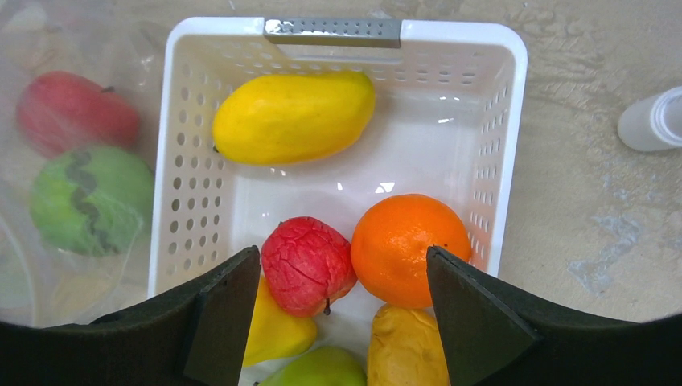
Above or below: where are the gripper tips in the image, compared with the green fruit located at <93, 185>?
below
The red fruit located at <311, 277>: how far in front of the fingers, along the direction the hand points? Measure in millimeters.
32 millimeters
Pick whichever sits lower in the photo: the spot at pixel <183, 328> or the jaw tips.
the spot at pixel <183, 328>
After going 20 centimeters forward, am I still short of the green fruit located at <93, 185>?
no
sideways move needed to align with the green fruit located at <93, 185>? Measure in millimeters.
left 166 millimeters
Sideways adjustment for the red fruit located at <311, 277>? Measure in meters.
left 0.021 meters
